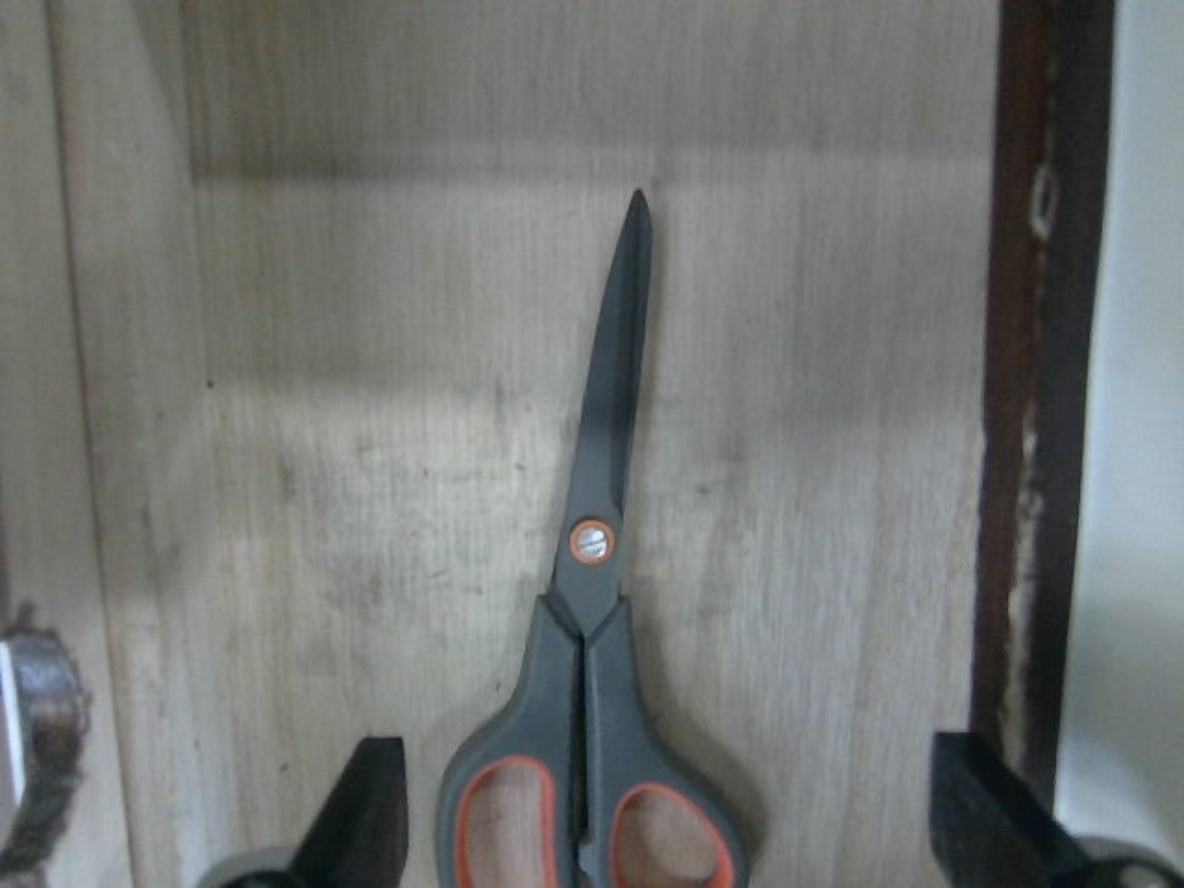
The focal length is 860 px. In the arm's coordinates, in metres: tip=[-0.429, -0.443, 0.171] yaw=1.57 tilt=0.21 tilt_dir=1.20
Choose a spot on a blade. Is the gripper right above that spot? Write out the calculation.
Blade: at (585, 587)
Going straight down, the gripper lands at: (612, 654)
Offset right in the image ≈ -0.005 m
Offset up in the image ≈ 0.016 m
Image right, in the arm's axes = (cos(yaw), sin(yaw)) = (cos(1.57), sin(1.57)) = (0.001, 1.000)
Image up, in the arm's axes = (-sin(yaw), cos(yaw)) = (-1.000, 0.001)
Move = offset right * image right + offset up * image up = -0.005 * (0.001, 1.000) + 0.016 * (-1.000, 0.001) = (-0.016, -0.005) m
New position = tip + move = (-0.429, -0.443) + (-0.016, -0.005) = (-0.445, -0.448) m
Length of the move = sqrt((-0.016)^2 + (-0.005)^2) = 0.017 m
Lined up (within 0.02 m)? 0.017 < 0.02, so yes
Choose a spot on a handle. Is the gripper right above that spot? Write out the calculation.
Handle: at (531, 731)
Going straight down, the gripper lands at: (612, 654)
Offset right in the image ≈ -0.019 m
Offset up in the image ≈ -0.019 m
Image right, in the arm's axes = (cos(yaw), sin(yaw)) = (cos(1.57), sin(1.57)) = (0.001, 1.000)
Image up, in the arm's axes = (-sin(yaw), cos(yaw)) = (-1.000, 0.001)
Move = offset right * image right + offset up * image up = -0.019 * (0.001, 1.000) + (-0.019) * (-1.000, 0.001) = (0.019, -0.019) m
New position = tip + move = (-0.429, -0.443) + (0.019, -0.019) = (-0.410, -0.462) m
Length of the move = sqrt(0.019^2 + (-0.019)^2) = 0.027 m
Lined up (within 0.02 m)? 0.027 >= 0.02, so no
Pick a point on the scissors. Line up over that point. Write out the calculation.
Scissors: at (574, 722)
Going straight down, the gripper lands at: (612, 654)
Offset right in the image ≈ -0.009 m
Offset up in the image ≈ -0.017 m
Image right, in the arm's axes = (cos(yaw), sin(yaw)) = (cos(1.57), sin(1.57)) = (0.001, 1.000)
Image up, in the arm's axes = (-sin(yaw), cos(yaw)) = (-1.000, 0.001)
Move = offset right * image right + offset up * image up = -0.009 * (0.001, 1.000) + (-0.017) * (-1.000, 0.001) = (0.017, -0.009) m
New position = tip + move = (-0.429, -0.443) + (0.017, -0.009) = (-0.412, -0.452) m
Length of the move = sqrt(0.017^2 + (-0.009)^2) = 0.019 m
Lined up already (within 0.02 m)? 0.019 < 0.02, so yes
